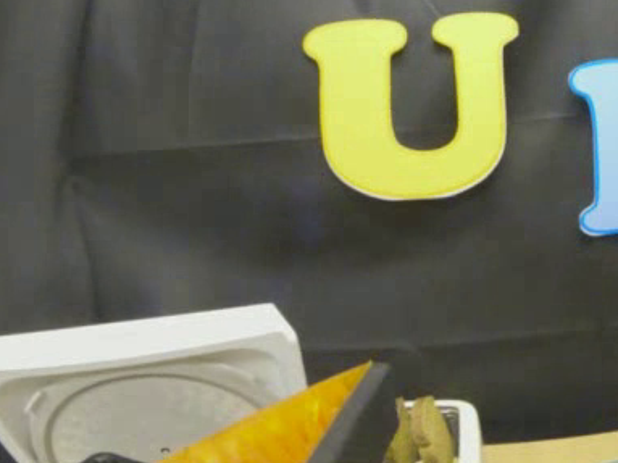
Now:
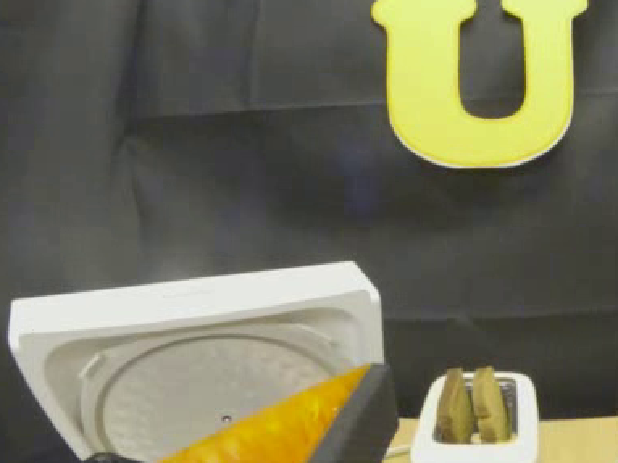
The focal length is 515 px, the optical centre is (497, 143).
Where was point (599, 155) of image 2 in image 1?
[534, 181]
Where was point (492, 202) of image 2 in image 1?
[429, 232]
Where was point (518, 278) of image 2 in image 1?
[459, 305]
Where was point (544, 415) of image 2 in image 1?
[489, 440]
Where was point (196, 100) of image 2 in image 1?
[136, 136]
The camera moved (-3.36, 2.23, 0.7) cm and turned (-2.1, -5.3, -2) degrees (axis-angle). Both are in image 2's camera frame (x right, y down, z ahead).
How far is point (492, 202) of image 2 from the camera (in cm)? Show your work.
Same point in image 1: (429, 232)
Lens distortion: too large to triangulate
Depth ≈ 85.4 cm
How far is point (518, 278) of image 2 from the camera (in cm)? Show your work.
Same point in image 1: (459, 305)
Lens distortion: too large to triangulate
Depth ≈ 84.2 cm
